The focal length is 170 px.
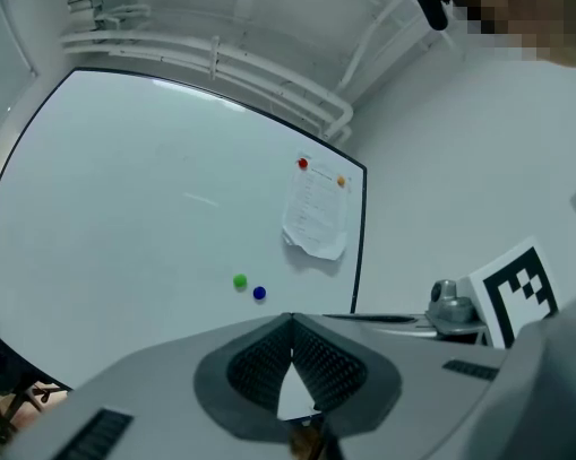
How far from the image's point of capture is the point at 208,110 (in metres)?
0.392

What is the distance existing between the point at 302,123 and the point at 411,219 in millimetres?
1438

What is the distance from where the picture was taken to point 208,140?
0.381 meters

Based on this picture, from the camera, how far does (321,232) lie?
470mm

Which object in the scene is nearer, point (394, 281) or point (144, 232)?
point (144, 232)

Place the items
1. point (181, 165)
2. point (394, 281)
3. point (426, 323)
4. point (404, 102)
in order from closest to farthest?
point (426, 323)
point (181, 165)
point (394, 281)
point (404, 102)

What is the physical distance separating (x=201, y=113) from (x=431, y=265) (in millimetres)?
1334

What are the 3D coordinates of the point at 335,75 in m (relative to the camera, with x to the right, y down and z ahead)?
(0.565, -1.849, 1.572)

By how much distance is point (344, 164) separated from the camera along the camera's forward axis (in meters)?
0.566

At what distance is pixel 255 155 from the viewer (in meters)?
0.428

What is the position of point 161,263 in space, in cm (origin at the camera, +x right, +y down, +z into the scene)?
(-25.9, 7.0, 29.9)

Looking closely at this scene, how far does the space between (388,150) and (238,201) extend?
1.578 meters

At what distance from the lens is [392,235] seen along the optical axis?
1173mm

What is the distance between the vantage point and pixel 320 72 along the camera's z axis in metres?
1.568

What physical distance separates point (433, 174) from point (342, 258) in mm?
1088

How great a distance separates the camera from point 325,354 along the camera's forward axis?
73 mm

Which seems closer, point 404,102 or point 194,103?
point 194,103

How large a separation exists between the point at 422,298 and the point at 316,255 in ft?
3.058

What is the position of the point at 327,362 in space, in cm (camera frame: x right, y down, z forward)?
(1.9, 6.5, 7.0)

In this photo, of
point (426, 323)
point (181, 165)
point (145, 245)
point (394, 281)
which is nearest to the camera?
point (426, 323)

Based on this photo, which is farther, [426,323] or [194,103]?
[194,103]

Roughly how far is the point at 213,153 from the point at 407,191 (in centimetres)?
133.1

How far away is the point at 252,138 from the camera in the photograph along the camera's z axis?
0.435 metres
